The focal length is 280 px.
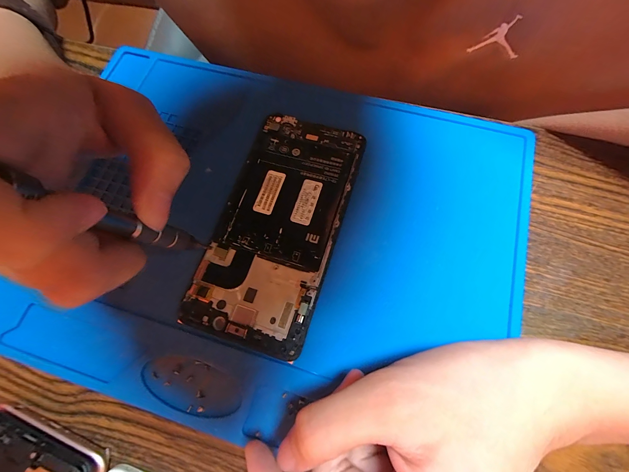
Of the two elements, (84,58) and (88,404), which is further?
(84,58)

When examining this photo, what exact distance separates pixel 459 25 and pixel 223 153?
7.08 inches

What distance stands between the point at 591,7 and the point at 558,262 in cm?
13.5

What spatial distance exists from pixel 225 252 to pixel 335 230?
0.07m

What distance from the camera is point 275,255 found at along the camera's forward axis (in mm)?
164

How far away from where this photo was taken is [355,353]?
0.491 feet

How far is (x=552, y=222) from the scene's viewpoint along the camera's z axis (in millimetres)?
172

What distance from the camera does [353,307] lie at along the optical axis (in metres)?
0.16

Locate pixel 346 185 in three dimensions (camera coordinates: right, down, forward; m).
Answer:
(0.020, -0.032, 0.174)

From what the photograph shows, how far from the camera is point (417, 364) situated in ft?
0.34

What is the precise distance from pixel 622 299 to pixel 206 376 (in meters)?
0.24

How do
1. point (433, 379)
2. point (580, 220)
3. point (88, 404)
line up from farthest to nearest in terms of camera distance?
point (580, 220) > point (88, 404) > point (433, 379)

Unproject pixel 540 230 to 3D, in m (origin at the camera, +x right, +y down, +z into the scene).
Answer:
(0.140, -0.003, 0.170)

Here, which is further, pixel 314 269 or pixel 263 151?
pixel 263 151

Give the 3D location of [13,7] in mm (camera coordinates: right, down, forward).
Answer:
(-157, -119, 144)

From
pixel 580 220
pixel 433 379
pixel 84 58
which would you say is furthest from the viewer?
pixel 84 58

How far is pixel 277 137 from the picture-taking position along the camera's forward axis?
19.0 centimetres

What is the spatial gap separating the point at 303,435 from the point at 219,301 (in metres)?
0.09

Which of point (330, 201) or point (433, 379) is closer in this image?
point (433, 379)

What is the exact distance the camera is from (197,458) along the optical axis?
0.14 meters

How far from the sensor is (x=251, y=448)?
11.6 centimetres

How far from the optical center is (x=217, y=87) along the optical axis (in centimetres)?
21.3

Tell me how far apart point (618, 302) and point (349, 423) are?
0.17 meters
